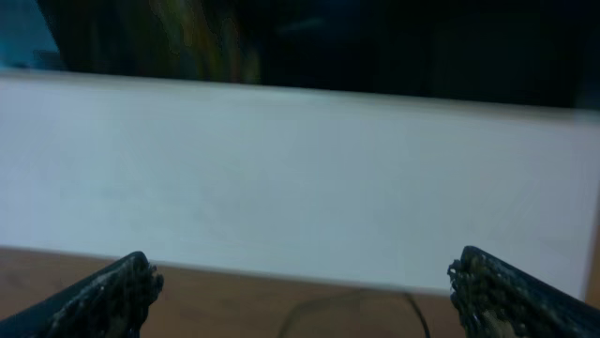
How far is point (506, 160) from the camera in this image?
0.57m

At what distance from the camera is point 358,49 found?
1.906ft

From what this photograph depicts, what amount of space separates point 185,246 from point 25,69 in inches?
19.04

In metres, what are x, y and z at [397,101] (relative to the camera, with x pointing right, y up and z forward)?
(0.189, 0.124, 0.574)

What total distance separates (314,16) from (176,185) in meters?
0.43

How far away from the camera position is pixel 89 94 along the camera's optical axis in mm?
608

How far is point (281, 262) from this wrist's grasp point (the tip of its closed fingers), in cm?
56.0

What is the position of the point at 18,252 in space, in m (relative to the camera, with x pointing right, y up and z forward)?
(-0.621, -0.188, 0.671)

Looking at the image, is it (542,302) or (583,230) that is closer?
(542,302)

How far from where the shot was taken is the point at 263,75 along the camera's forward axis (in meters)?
0.59

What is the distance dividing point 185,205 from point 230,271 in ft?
0.55

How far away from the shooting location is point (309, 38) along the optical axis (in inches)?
22.77

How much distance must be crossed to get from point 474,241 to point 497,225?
52 millimetres

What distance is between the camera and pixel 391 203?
1.976ft

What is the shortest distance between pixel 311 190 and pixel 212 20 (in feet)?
1.24

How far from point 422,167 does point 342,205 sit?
0.17m

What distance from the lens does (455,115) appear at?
1.872 ft

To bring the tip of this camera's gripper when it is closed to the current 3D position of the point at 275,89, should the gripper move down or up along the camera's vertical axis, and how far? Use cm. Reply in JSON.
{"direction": "up", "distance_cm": 18.4}

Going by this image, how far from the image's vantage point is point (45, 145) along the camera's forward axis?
0.63 meters

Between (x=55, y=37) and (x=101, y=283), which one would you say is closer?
(x=101, y=283)

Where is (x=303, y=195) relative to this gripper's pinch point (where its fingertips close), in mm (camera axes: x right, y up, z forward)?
(13, -21, 508)

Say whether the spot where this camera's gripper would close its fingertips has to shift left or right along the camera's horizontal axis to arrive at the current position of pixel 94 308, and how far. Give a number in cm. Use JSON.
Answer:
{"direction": "left", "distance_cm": 4.5}

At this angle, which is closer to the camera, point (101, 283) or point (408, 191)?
point (101, 283)

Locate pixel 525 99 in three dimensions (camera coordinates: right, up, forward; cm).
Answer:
(44.5, 13.3, 58.7)

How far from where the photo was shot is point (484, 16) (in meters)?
0.57
